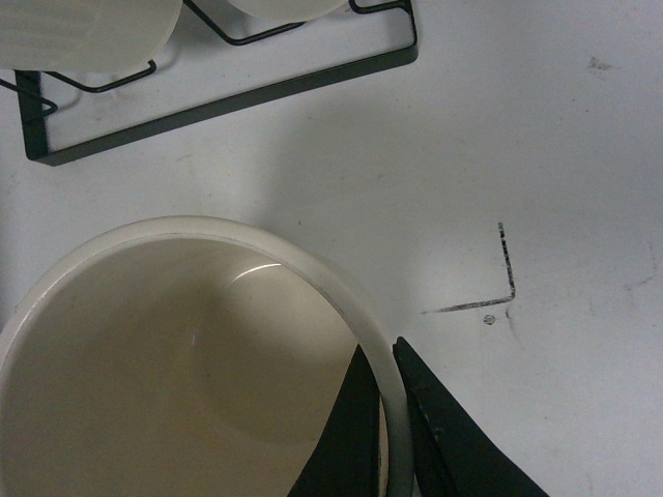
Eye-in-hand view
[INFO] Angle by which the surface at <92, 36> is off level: 67°
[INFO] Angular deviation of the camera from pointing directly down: 13°
